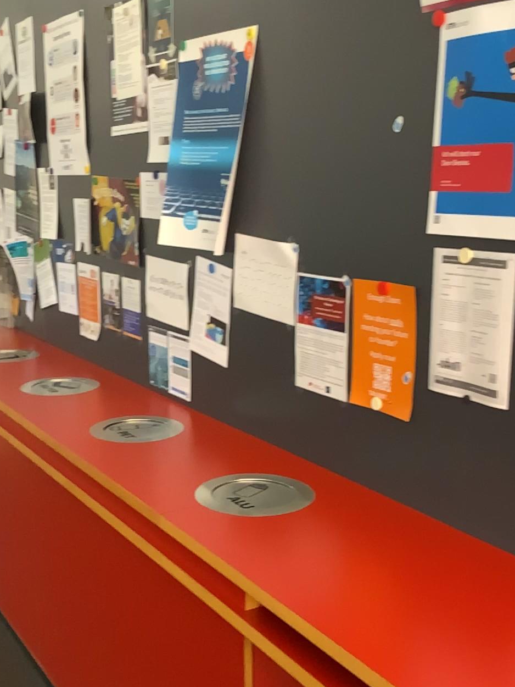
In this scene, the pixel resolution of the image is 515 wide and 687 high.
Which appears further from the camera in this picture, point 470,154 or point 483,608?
point 470,154

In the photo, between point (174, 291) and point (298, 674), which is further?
point (174, 291)

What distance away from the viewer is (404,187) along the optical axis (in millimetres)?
1875

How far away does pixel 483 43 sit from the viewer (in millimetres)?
1651

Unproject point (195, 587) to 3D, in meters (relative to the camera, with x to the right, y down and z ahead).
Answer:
(-0.13, 0.50, 1.80)

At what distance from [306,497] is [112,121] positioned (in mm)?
1638

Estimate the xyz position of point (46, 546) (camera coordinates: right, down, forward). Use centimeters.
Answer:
(-63, 61, 261)

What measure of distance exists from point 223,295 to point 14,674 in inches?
56.6

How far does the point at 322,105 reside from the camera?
207cm

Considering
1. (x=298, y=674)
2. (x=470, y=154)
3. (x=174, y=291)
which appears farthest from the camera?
(x=174, y=291)

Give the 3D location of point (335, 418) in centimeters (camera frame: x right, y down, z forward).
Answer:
(19, 18, 215)

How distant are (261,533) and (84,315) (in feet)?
5.91

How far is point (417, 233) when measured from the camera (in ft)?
6.08

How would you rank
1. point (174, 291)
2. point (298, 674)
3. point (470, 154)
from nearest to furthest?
point (298, 674) → point (470, 154) → point (174, 291)

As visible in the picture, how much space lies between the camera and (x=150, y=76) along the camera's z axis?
2815 millimetres

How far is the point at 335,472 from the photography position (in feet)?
7.08

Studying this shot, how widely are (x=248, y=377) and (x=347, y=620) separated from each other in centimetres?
108

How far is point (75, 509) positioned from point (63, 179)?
1.62 metres

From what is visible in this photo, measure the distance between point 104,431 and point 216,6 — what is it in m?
1.22

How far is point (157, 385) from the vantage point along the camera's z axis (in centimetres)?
293

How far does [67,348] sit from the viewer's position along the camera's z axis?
140 inches

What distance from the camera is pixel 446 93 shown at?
1.74 metres
